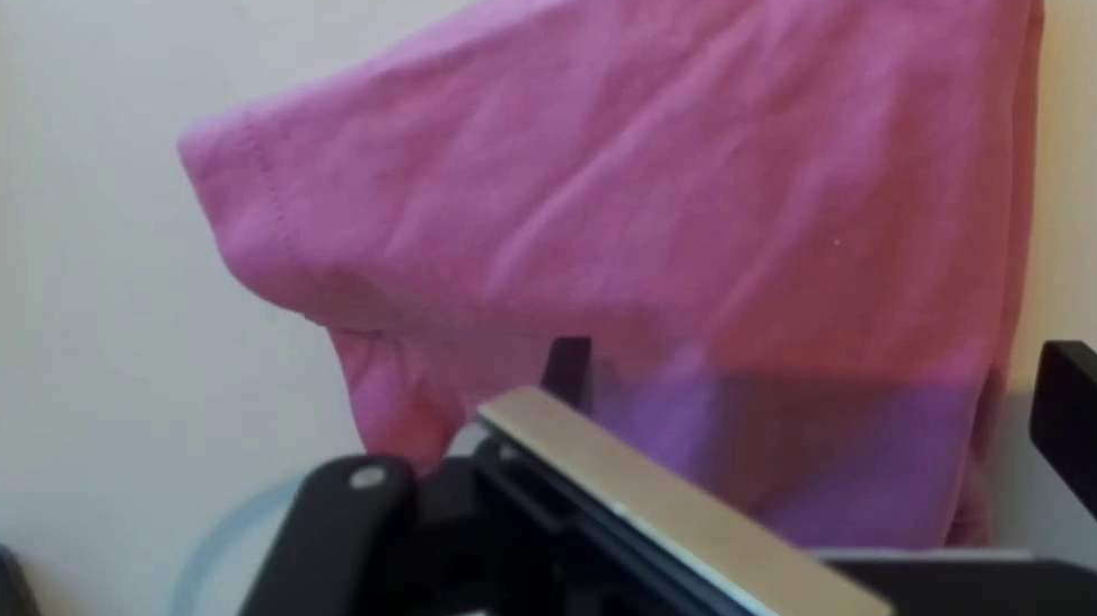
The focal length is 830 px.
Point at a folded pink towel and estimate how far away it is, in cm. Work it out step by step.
Location: (703, 146)
Opposite edges: (199, 199), (1030, 218)
Span in the image = √((1030 − 199)² + (218 − 199)²) = 831 px
True span ≈ 18.9 cm
Depth = focal length × true span / span in the image = 830 × 18.9 / 831 = 18.9 cm
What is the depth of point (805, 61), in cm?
17.6
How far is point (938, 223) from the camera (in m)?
0.178
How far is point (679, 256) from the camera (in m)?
0.174
